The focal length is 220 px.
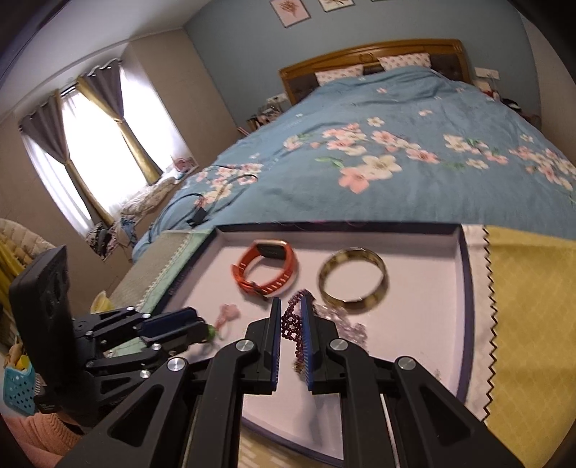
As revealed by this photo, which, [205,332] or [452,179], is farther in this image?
[452,179]

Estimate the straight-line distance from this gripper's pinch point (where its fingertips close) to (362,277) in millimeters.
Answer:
86

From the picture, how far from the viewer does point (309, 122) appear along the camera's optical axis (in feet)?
2.627

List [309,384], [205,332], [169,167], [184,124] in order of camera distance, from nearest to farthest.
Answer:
[309,384]
[205,332]
[184,124]
[169,167]

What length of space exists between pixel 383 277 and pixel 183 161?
8.653ft

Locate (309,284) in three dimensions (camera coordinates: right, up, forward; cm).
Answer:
(1.9, -3.3, 20.4)

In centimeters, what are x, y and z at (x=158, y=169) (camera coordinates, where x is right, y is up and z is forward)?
(-148.2, 90.7, 207.7)

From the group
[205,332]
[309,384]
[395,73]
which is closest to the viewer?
[309,384]

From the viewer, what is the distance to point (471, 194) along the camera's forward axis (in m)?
0.281

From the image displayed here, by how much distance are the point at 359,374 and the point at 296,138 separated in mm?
828

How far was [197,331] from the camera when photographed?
0.163 m

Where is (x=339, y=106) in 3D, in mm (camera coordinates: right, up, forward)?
(243, 693, 891)

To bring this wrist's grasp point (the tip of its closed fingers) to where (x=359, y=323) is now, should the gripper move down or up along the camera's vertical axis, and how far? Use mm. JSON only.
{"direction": "down", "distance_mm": 21}

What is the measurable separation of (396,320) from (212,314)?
182mm

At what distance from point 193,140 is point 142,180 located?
2.449ft

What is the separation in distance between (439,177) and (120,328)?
531 mm

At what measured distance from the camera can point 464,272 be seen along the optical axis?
0.126m

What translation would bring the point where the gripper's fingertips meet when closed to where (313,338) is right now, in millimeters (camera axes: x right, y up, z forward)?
(8, 1, -47)

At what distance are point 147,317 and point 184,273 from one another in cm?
10.2

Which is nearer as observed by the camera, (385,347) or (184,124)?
(385,347)

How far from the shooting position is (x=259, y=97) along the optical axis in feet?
6.928

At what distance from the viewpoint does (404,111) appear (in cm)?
70.9

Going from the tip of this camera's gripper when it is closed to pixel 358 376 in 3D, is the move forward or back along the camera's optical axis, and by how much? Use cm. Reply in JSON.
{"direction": "back", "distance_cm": 6.8}

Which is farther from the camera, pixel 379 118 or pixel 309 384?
pixel 379 118

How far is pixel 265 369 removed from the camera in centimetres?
7.2

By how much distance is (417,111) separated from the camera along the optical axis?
0.703m

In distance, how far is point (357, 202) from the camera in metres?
0.375
